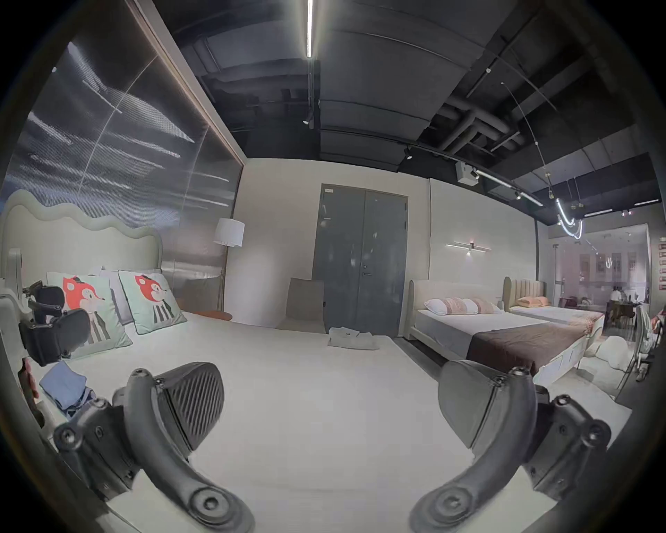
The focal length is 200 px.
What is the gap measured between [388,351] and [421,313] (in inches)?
70.89

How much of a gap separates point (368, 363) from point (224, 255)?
2.65m

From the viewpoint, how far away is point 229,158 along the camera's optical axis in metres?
2.42

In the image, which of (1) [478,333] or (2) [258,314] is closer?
(1) [478,333]

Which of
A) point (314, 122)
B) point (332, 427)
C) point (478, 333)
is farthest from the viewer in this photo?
point (314, 122)

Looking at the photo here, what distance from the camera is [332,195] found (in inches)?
117.12

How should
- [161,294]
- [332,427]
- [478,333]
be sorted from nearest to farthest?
[332,427] → [161,294] → [478,333]

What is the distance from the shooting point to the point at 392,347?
1126 mm

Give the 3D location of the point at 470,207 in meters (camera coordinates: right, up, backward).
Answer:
(2.697, 1.173, -3.140)

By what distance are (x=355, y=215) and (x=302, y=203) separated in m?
0.83

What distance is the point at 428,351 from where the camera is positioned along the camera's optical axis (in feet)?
7.52

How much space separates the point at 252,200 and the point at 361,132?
1926 millimetres

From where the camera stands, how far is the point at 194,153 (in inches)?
62.62

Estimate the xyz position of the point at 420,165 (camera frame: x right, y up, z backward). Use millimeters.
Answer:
(1617, 1903, -3117)

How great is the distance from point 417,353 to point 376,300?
3.343 ft

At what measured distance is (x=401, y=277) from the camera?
3.02 m

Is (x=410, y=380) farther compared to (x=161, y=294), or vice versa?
(x=161, y=294)

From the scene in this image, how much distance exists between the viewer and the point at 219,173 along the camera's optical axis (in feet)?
7.31

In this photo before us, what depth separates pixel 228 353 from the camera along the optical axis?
0.80 m

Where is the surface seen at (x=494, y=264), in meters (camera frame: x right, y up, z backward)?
(3.261, 0.069, -3.132)

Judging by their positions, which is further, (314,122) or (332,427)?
(314,122)

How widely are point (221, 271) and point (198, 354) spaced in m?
2.23

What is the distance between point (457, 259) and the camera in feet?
10.05
